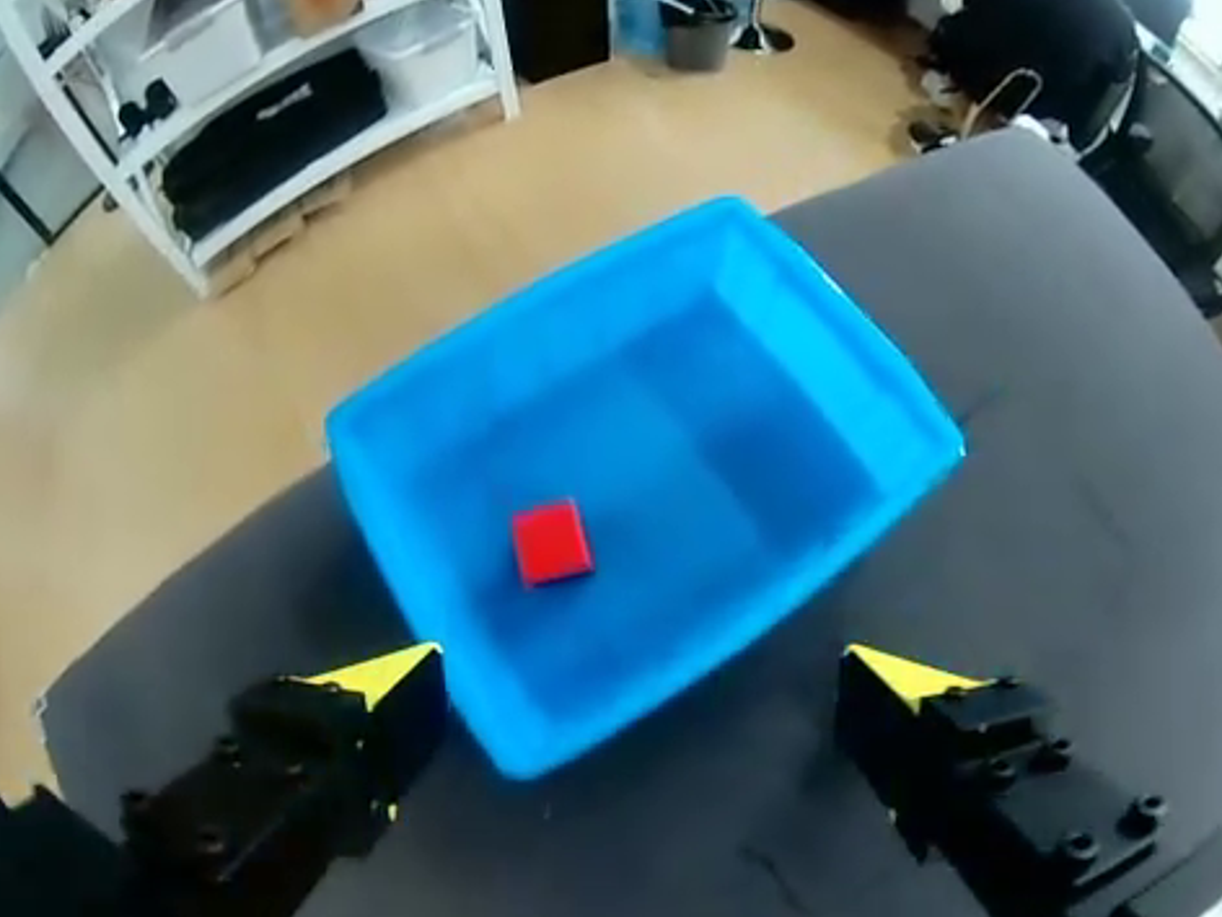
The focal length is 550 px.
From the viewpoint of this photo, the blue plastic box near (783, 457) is 27.3 centimetres away.
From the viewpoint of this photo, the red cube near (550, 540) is 22.5 centimetres away.
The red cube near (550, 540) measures 3.1 centimetres across.
